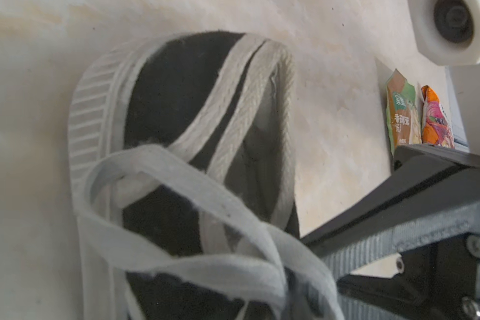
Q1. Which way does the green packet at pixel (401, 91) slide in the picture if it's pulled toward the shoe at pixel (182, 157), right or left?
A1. Left.

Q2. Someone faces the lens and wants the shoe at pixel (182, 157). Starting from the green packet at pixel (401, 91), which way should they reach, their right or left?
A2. Right.

